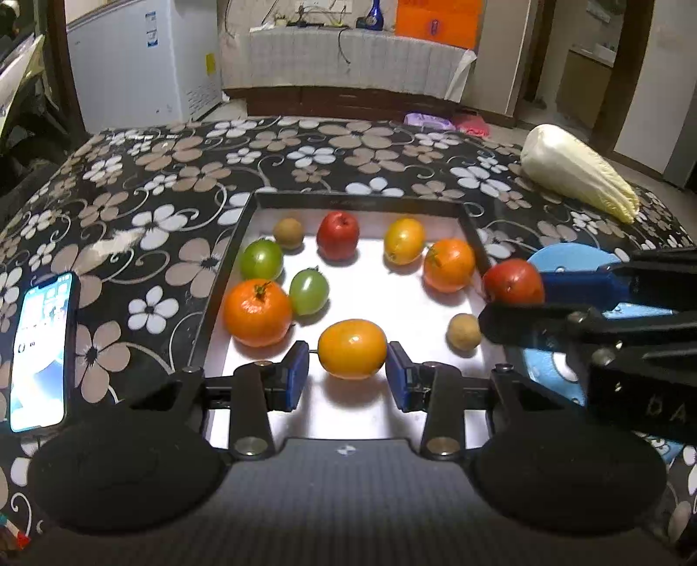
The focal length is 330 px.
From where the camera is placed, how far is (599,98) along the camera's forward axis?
6.270 feet

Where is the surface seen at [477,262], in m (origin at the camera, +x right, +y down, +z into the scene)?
(0.094, -0.008, 0.224)

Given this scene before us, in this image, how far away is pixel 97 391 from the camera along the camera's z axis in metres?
0.162

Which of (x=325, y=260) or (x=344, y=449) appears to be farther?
(x=325, y=260)

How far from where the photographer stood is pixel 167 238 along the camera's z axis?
0.268 meters

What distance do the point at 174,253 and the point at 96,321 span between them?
9.2cm

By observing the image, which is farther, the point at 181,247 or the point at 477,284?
the point at 181,247

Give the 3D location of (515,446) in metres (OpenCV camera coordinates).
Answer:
(0.034, 0.035, 0.054)

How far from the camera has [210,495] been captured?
1.73 inches

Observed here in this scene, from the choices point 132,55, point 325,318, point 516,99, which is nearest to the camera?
point 325,318

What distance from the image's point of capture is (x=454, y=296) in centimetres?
23.7

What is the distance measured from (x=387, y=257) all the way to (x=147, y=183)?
306mm

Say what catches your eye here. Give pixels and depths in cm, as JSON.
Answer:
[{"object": "floral cloth", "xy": [174, 174], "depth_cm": 34.7}]

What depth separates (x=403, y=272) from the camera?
25.1cm

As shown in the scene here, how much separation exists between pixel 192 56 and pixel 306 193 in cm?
177.3

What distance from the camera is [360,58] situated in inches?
54.39

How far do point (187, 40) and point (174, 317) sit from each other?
1.781 m

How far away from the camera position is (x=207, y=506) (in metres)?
0.041
